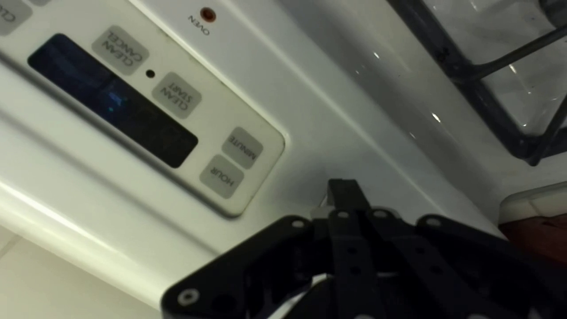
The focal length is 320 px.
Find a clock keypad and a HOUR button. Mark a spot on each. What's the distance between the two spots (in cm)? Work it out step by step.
Clock keypad: at (242, 148), depth ~ 16.5 cm
HOUR button: at (221, 176), depth ~ 15.9 cm
Gap in the image plane ~ 1.7 cm
Depth gap = 16.5 - 15.9 = 0.6 cm
Straight-line distance = sqrt(gap in the image plane**2 + depth gap**2) = sqrt(1.7**2 + 0.6**2) = 1.8 cm
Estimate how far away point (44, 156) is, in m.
0.13
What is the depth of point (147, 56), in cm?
14.8
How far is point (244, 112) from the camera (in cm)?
16.8
